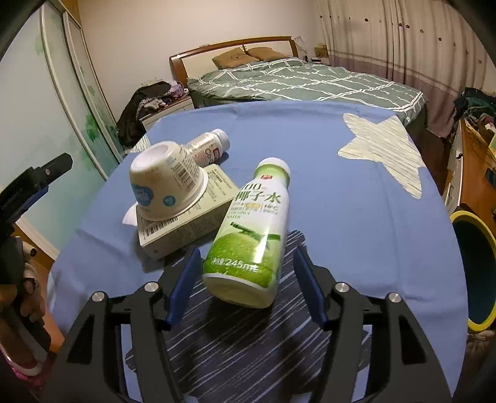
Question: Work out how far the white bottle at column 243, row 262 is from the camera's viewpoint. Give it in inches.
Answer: About 4.4 inches

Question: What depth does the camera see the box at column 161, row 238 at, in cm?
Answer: About 17.5 centimetres

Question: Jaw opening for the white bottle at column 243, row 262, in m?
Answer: About 0.049 metres

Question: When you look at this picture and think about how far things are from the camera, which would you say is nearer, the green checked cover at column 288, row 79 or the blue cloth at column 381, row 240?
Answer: The blue cloth

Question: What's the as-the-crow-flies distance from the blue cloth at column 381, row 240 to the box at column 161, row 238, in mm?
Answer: About 225 millimetres

